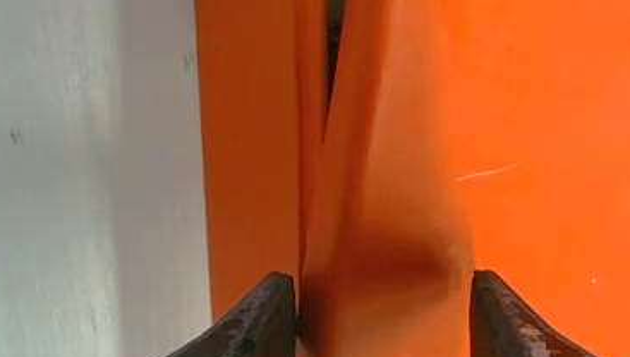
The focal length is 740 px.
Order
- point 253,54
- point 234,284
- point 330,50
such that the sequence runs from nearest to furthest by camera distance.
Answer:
1. point 330,50
2. point 253,54
3. point 234,284

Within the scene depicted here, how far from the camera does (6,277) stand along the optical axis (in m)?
0.17

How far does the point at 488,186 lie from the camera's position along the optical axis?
0.14 metres

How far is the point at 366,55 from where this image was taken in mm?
121

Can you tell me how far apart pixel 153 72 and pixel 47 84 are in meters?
0.02

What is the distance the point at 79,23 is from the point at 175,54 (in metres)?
0.02

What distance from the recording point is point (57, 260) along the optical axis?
18.0 cm

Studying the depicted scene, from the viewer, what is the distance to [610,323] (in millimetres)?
164

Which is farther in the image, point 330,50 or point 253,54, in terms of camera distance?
point 253,54

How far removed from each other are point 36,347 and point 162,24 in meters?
0.08

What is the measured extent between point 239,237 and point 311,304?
41 millimetres

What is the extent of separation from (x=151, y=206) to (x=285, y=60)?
0.07 meters

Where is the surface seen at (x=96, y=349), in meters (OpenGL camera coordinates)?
(-0.053, -0.042, -0.189)

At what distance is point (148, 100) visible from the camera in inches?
7.22

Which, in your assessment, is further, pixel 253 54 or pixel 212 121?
pixel 212 121

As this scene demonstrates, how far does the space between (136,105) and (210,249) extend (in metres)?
0.04

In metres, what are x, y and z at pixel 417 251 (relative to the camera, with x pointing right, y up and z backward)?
(0.019, -0.013, -0.135)

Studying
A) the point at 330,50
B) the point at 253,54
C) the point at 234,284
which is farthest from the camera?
the point at 234,284

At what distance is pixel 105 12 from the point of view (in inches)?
6.89

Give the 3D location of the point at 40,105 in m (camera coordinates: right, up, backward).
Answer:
(-0.061, 0.016, -0.172)

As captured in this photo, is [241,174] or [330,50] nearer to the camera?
[330,50]

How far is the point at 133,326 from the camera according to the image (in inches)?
7.55

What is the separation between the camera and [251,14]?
0.490 ft
